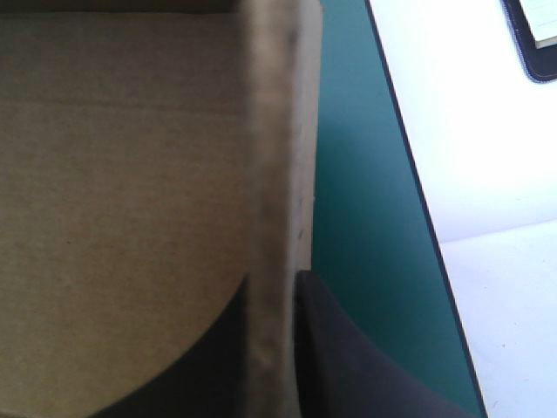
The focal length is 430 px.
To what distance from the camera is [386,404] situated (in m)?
0.064

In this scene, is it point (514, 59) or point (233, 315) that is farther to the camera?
point (514, 59)

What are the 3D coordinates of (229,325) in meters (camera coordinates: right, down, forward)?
(-0.010, 0.024, 0.090)

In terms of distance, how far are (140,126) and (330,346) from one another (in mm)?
100

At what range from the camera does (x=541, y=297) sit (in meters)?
0.277

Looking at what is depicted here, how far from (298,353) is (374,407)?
0.154 feet

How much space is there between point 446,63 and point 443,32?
2.1cm

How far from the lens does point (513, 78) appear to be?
284mm

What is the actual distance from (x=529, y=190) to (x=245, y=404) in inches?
10.92

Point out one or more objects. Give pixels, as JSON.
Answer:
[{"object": "brown floor", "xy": [113, 174]}]

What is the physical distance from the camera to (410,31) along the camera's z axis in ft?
0.952

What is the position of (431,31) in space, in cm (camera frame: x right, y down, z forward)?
(10.3, -12.0, 28.9)

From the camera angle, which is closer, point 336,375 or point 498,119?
point 336,375

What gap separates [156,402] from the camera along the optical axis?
0.207 feet

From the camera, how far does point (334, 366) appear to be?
0.076 metres

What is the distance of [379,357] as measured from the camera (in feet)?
0.262

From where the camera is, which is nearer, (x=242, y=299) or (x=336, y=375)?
(x=336, y=375)

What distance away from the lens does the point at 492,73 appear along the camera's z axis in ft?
0.936
